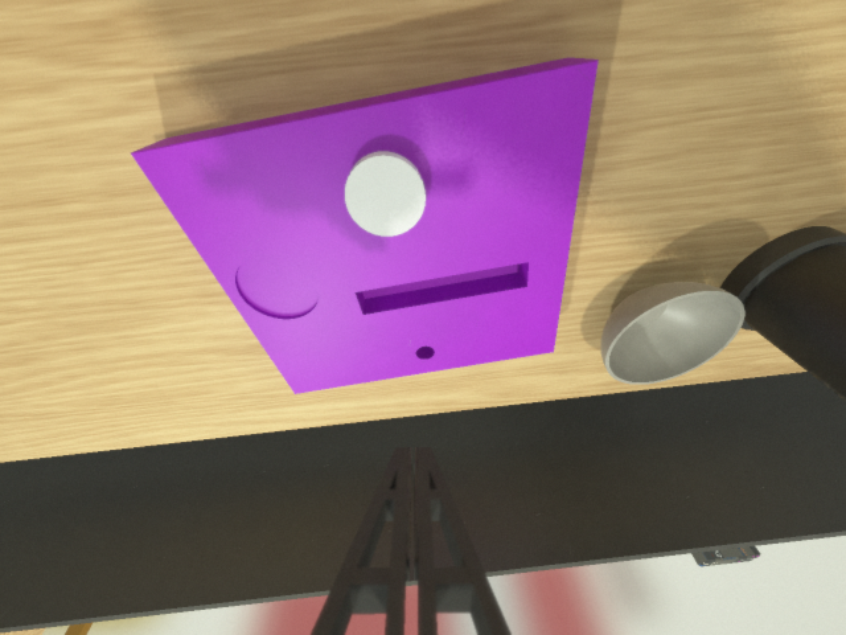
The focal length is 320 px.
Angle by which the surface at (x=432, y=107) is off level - 0°
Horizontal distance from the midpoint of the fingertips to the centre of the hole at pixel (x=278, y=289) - 8.3 cm
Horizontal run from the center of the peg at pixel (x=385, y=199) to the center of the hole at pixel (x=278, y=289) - 9.2 cm
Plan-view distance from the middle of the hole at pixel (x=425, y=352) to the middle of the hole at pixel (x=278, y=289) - 11.4 cm
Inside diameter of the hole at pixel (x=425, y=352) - 1.5 cm
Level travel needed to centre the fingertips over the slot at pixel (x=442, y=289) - 4.0 cm
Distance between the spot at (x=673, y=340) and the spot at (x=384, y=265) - 26.4 cm
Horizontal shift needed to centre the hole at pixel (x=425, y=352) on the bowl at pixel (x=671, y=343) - 19.0 cm
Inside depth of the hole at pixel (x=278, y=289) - 0.3 cm
